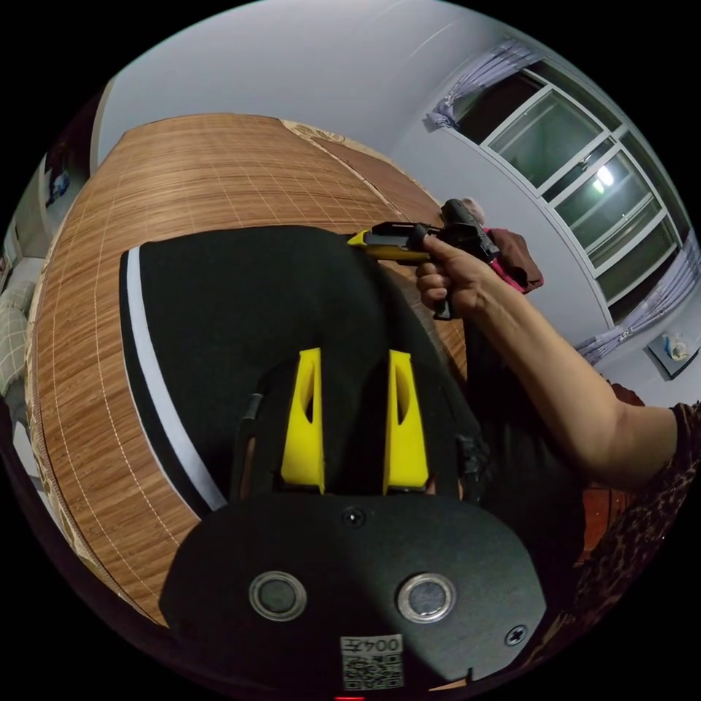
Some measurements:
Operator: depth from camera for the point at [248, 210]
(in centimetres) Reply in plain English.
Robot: Measured from the camera, the point at [248, 210] is 27.8 cm away.
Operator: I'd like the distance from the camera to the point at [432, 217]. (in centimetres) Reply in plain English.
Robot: The distance between the lens and the point at [432, 217] is 79.3 cm.
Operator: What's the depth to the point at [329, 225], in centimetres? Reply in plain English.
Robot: The distance between the lens and the point at [329, 225] is 36.5 cm.
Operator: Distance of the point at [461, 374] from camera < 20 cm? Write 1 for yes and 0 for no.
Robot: 0
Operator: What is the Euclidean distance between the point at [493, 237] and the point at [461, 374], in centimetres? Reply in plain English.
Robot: The segment joining the point at [493, 237] and the point at [461, 374] has a length of 61.2 cm.
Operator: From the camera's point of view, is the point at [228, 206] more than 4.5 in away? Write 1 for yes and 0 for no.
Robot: 1
